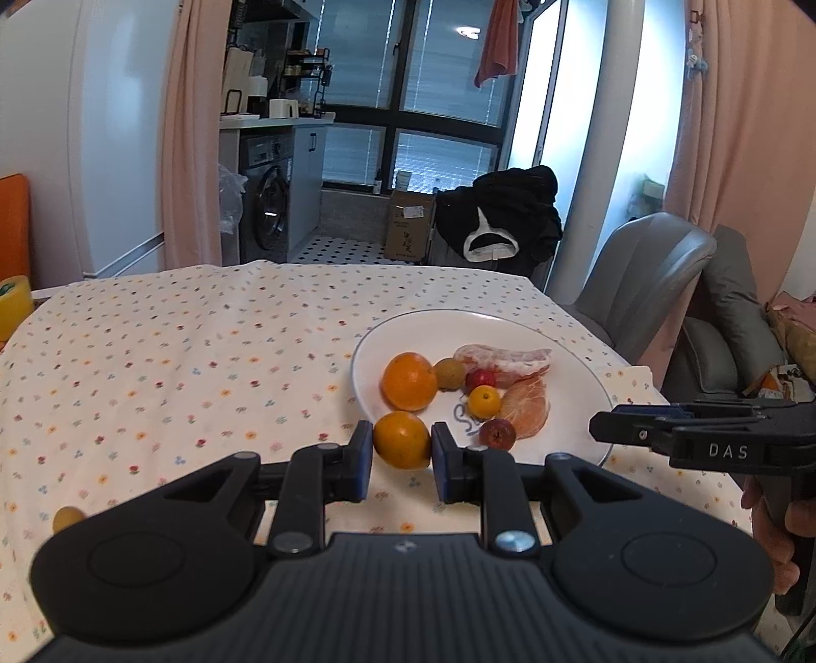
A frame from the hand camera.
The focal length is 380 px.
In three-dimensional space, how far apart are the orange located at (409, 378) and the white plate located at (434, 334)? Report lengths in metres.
I'd say 0.087 m.
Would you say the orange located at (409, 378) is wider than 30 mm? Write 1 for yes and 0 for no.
1
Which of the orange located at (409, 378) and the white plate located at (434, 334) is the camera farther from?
The farther one is the white plate.
